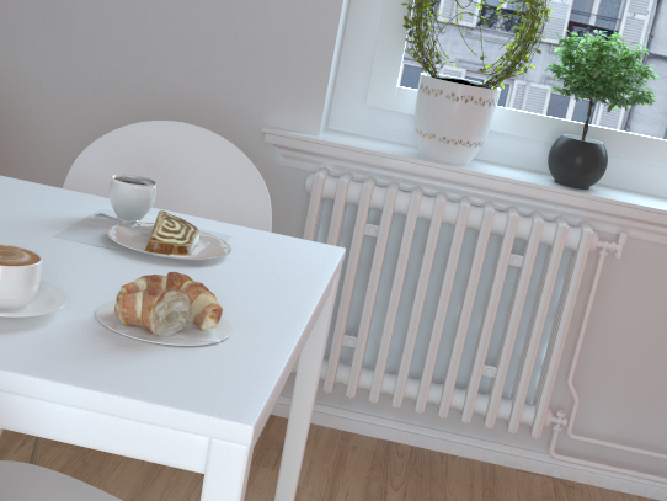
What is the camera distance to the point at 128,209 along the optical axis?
177 cm

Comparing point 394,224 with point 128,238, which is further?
point 394,224

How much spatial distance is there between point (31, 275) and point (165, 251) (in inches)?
15.1

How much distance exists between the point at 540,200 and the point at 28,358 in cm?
192

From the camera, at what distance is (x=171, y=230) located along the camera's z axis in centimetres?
169

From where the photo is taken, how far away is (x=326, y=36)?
9.40ft

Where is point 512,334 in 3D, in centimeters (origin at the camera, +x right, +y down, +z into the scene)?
(47, 22, 284)

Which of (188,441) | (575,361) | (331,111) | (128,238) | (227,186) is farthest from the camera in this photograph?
(331,111)

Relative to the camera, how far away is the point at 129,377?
3.81ft

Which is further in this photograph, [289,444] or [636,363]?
[636,363]

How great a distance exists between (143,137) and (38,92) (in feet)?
2.82

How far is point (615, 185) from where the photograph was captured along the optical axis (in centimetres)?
304

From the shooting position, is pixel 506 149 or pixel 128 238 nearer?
pixel 128 238

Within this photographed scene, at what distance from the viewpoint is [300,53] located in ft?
9.47

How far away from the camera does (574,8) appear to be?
2938mm

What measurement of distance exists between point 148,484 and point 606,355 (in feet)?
4.18

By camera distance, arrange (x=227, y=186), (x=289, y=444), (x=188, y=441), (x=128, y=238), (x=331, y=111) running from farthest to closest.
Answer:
1. (x=331, y=111)
2. (x=227, y=186)
3. (x=289, y=444)
4. (x=128, y=238)
5. (x=188, y=441)

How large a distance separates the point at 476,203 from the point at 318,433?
0.77 meters

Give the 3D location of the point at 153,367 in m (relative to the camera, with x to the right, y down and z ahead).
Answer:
(-0.20, 0.13, 1.20)

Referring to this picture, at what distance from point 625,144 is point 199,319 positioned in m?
1.95

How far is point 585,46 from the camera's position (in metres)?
2.84

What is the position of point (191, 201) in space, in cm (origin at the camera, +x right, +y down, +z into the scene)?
(-29, -10, 227)

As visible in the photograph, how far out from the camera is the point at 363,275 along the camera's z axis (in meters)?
2.99
